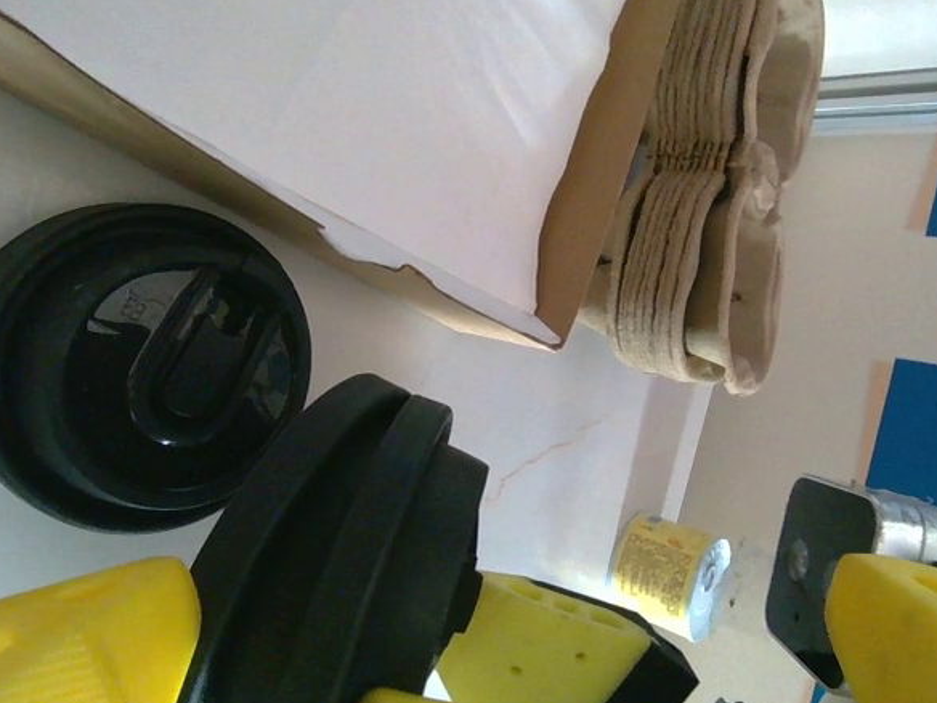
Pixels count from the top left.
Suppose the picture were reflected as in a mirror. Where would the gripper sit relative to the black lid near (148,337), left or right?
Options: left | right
left
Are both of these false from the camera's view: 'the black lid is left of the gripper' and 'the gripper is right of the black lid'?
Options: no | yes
no
